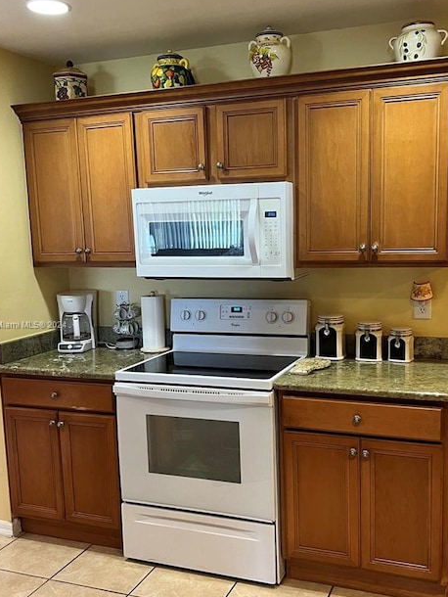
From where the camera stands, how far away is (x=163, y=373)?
2785 millimetres

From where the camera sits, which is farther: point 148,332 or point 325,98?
point 148,332

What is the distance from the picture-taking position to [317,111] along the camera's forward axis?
2.68 meters

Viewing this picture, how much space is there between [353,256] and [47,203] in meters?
1.64

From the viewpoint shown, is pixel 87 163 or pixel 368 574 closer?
pixel 368 574

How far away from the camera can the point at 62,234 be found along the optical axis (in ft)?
10.7

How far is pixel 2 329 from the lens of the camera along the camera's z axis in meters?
3.15

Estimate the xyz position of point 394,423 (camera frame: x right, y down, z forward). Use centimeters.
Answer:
(68, 50, 237)

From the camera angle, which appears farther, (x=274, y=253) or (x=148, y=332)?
(x=148, y=332)

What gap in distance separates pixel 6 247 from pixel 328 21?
191cm

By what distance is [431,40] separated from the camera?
98.9 inches

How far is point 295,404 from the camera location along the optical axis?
8.31 ft

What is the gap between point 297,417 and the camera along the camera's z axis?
2.53 metres

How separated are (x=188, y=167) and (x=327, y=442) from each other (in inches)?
56.3

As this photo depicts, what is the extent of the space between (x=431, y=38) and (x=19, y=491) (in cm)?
290

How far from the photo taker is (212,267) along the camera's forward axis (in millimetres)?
2847

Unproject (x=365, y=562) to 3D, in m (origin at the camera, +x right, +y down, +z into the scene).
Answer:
(0.60, 1.11, 2.49)

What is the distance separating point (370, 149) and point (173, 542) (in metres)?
1.98

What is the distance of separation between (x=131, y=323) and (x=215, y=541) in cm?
129

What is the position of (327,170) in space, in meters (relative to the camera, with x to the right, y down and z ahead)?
(0.46, -0.56, 2.69)

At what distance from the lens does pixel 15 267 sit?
324cm
